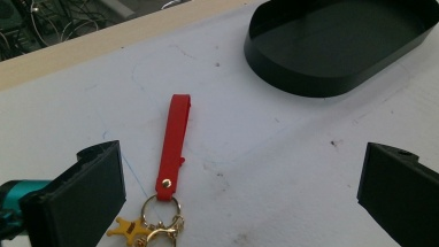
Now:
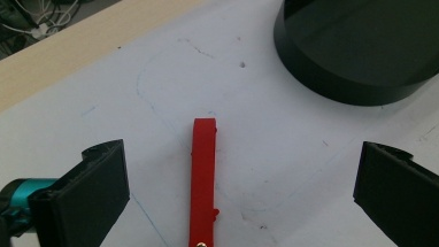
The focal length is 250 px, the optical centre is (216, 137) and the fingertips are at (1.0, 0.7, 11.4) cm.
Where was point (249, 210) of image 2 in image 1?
[210, 162]
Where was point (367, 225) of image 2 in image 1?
[305, 178]
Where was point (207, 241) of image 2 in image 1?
[172, 179]
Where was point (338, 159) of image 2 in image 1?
[286, 131]
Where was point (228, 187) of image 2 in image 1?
[194, 145]
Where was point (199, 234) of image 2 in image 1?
[166, 174]
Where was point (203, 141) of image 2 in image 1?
[178, 109]
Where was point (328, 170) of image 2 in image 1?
[277, 138]
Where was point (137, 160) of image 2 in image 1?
[124, 122]
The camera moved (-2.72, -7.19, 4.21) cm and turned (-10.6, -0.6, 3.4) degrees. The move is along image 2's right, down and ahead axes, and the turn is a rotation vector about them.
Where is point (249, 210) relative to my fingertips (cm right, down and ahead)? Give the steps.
Match in image 1: (210, 162)
Lens distortion: small
Corrected for the turn = (210, 162) rotated by (10.6, 0.6, -3.4) degrees = (213, 116)
Parallax in y = 116 - 210 = -94 px
Pixels from centre = 116 - 137 = -21 px
Depth = (focal length * move down - pixels from centre * move ahead) / parallax = (250 * (-7.19) - (-21) * 4.21) / (-94) = (-1797.5 - (-88.41)) / (-94) = -1709.09 / (-94) = 18.2 cm
Right of the camera = (x - centre x) * depth / focal length = (249 - 216) * 18.2 / 250 = 2.4 cm
Down from the camera = (y - centre y) * depth / focal length = (210 - 137) * 18.2 / 250 = 5.3 cm
From the fingertips = (right, down, depth) - fingertips = (2.4, 5.3, 18.2) - (1.0, 0.7, 11.4) = (1.4, 4.6, 6.8) cm
Between the fingers? no
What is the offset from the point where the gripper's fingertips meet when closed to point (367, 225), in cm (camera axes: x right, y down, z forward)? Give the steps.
Match in image 1: (305, 178)
Lens distortion: small
Corrected for the turn = (305, 178) rotated by (10.6, 0.6, -3.4) degrees = (308, 126)
Parallax in y = 126 - 225 = -99 px
Pixels from centre = 126 - 137 = -11 px
Depth = (focal length * move down - pixels from centre * move ahead) / parallax = (250 * (-7.19) - (-11) * 4.21) / (-99) = (-1797.5 - (-46.31)) / (-99) = -1751.19 / (-99) = 17.7 cm
Right of the camera = (x - centre x) * depth / focal length = (367 - 216) * 17.7 / 250 = 10.7 cm
Down from the camera = (y - centre y) * depth / focal length = (225 - 137) * 17.7 / 250 = 6.2 cm
From the fingertips = (right, down, depth) - fingertips = (10.7, 6.2, 17.7) - (1.0, 0.7, 11.4) = (9.7, 5.5, 6.3) cm
Between the fingers? no
